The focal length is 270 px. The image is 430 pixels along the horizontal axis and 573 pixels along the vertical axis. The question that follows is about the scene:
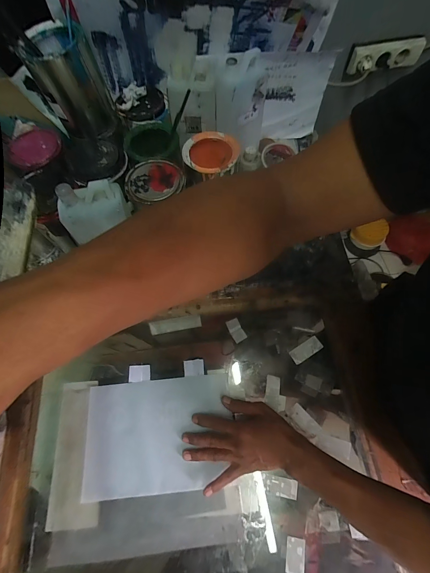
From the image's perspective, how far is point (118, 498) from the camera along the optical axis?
42.8cm

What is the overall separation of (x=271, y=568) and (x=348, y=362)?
0.332 meters

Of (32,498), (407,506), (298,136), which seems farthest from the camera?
(298,136)

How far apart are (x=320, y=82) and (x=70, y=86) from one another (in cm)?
52.8

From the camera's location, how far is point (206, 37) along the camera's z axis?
0.513 meters

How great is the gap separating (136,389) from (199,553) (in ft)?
0.832

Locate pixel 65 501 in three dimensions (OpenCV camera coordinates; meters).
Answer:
(-0.238, 0.341, 0.434)

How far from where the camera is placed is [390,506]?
1.065 feet

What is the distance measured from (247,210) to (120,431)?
17.60 inches

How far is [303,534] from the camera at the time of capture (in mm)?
408

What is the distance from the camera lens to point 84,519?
1.385 feet

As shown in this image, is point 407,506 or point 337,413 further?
point 337,413

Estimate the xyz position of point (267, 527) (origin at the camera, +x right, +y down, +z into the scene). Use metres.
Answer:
(0.079, 0.361, 0.409)

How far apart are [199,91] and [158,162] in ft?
0.553

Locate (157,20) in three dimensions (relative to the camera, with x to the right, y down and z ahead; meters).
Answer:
(-0.100, -0.466, 0.479)

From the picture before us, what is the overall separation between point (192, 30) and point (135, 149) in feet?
0.760

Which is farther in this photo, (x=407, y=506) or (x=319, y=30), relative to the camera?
(x=319, y=30)

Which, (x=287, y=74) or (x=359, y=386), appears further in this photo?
(x=287, y=74)

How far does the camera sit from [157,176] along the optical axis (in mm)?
500

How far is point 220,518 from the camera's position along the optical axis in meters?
0.414

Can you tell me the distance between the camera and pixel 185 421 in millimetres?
467

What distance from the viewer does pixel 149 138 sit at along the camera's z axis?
21.73 inches

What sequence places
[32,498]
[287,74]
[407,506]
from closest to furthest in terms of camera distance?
[407,506] < [32,498] < [287,74]
